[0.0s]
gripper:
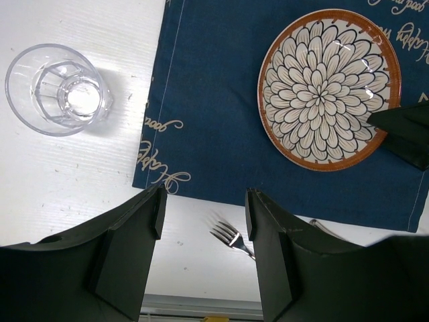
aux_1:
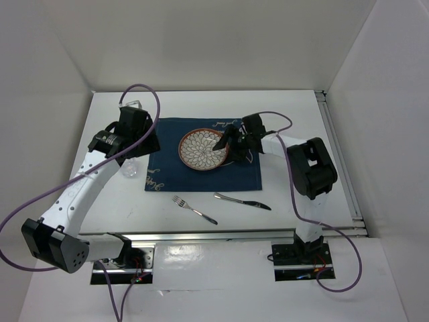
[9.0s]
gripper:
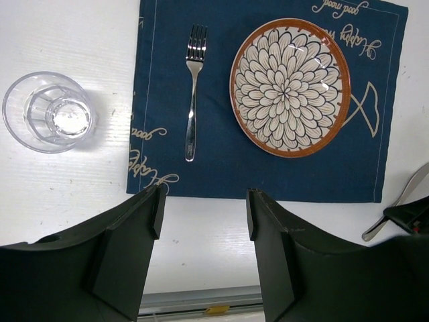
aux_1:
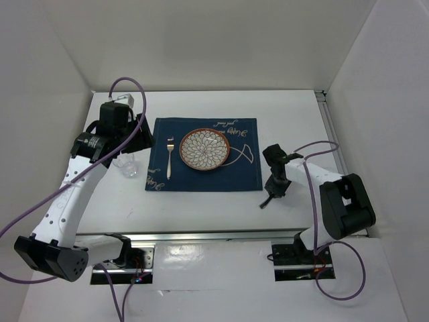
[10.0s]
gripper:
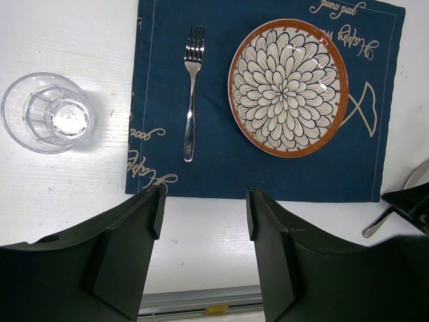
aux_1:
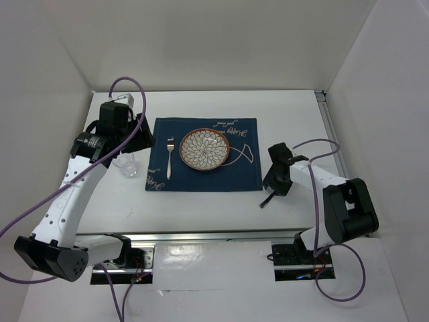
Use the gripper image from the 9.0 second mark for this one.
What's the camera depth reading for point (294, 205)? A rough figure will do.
18 inches.

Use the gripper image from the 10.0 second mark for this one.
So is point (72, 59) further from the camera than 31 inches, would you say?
No.

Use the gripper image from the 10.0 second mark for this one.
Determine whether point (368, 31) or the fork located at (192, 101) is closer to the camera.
The fork located at (192, 101).

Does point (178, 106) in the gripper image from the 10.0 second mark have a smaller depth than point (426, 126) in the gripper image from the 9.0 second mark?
Yes.

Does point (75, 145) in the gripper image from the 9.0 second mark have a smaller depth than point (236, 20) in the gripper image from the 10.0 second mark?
Yes.

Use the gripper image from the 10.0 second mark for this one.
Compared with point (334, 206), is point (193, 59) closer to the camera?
Yes.

